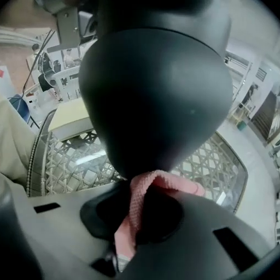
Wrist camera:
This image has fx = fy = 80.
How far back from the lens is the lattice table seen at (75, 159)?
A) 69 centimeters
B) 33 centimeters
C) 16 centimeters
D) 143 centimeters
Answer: C
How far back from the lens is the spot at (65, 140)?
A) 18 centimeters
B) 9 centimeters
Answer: A
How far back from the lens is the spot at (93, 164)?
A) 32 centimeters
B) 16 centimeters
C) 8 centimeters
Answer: B
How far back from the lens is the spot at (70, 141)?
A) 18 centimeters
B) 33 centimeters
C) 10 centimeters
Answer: A
